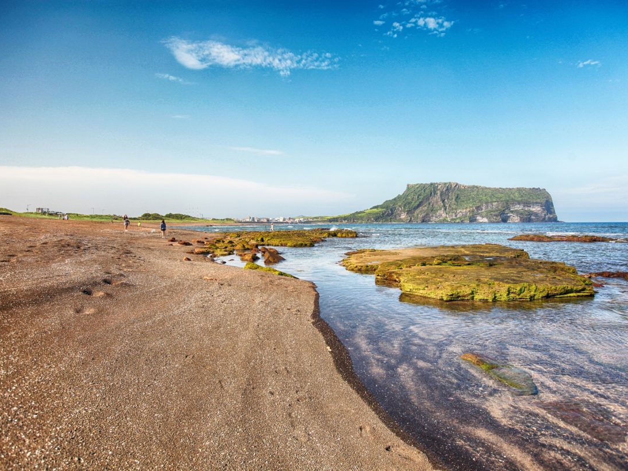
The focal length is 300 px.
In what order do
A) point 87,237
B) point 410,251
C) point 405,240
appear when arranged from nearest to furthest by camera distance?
point 87,237 → point 410,251 → point 405,240

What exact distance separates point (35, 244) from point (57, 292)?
1005 cm

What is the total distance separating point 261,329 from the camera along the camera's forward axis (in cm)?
876

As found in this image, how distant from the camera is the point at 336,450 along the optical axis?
14.2 ft

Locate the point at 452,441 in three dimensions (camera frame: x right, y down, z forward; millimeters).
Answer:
(2268, 3358, 4781)

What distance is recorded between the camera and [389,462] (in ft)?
13.8

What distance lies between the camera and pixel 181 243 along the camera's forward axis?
1325 inches

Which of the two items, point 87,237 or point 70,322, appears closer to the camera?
point 70,322

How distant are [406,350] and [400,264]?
14.0 metres

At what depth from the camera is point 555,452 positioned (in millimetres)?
4518

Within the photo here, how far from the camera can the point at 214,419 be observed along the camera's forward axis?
4.73 metres

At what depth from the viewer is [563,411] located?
5.55 metres

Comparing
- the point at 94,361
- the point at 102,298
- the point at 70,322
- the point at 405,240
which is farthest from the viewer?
the point at 405,240

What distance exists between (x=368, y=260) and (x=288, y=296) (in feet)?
44.8

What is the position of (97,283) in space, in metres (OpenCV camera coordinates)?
(-7.59, 1.72, 10.76)

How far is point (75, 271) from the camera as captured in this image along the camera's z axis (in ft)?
38.5

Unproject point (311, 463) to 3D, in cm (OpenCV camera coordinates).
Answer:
(-2, 311, 406)

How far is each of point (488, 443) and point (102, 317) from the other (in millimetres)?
9182

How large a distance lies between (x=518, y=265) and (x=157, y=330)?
22.4 m

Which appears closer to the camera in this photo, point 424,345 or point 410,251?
point 424,345

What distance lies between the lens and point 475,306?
1313 cm

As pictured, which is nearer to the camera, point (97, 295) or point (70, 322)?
point (70, 322)

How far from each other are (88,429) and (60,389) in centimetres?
127
